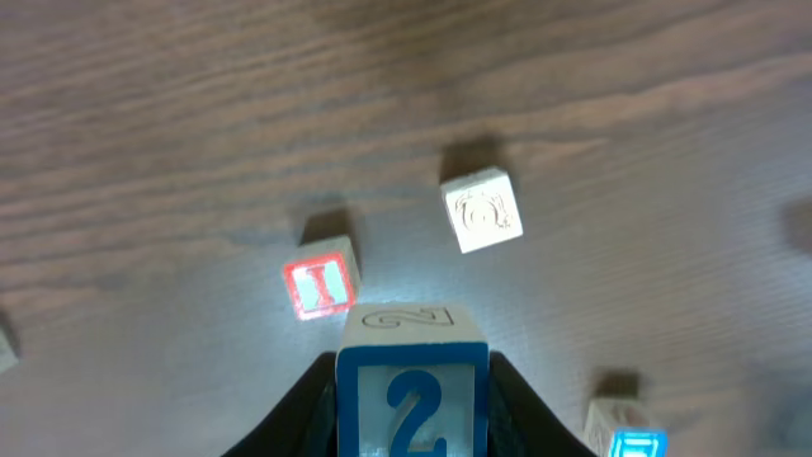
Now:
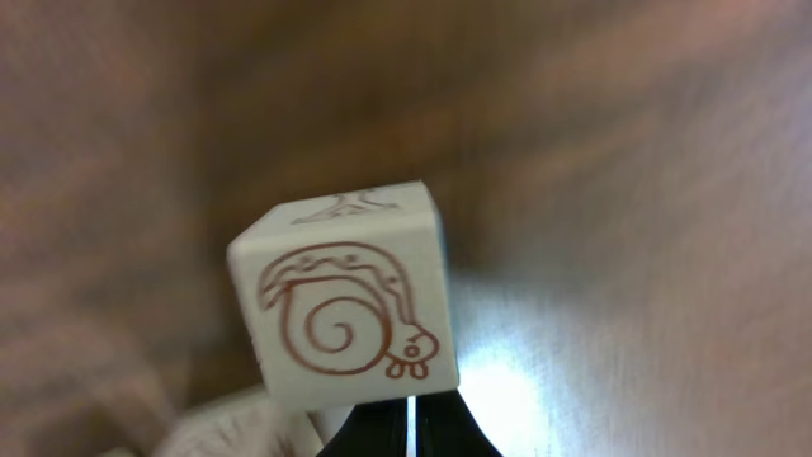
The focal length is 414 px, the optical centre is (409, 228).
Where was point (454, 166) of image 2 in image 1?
[526, 139]
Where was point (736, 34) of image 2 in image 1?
[645, 114]
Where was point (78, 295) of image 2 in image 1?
[356, 156]
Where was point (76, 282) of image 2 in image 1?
[358, 150]
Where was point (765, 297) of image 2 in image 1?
[641, 228]
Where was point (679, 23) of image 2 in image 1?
[624, 104]
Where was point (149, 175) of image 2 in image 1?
[405, 113]
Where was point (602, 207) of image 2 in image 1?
[580, 170]
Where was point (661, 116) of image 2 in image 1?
[611, 138]
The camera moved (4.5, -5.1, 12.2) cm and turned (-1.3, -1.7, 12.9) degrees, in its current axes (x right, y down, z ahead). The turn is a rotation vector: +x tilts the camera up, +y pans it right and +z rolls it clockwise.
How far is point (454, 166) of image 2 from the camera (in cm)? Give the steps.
Same point in image 1: (526, 139)
Lens distortion: small
Corrected for the turn = (526, 139) rotated by (1.3, 1.7, -12.9) degrees = (516, 103)
Parallax in y = 103 − 166 = -63 px
Pixels from centre = 103 − 228 = -125 px
Depth = (focal length × move down − pixels from centre × move ahead) ÷ parallax = (414 × (-5.1) − (-125) × 12.2) ÷ (-63) = (-2111.4 − (-1525)) ÷ (-63) = -586.4 ÷ (-63) = 9.3 cm
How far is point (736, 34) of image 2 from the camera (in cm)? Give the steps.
Same point in image 1: (645, 114)
Lens distortion: small
Corrected for the turn = (645, 114) rotated by (1.3, 1.7, -12.9) degrees = (630, 49)
Parallax in x = 630 − 736 = -106 px
Pixels from centre = 630 − 409 = 221 px
Depth = (focal length × move right − pixels from centre × move ahead) ÷ parallax = (414 × 4.5 − 221 × 12.2) ÷ (-106) = (1863 − 2696.2) ÷ (-106) = -833.2 ÷ (-106) = 7.9 cm
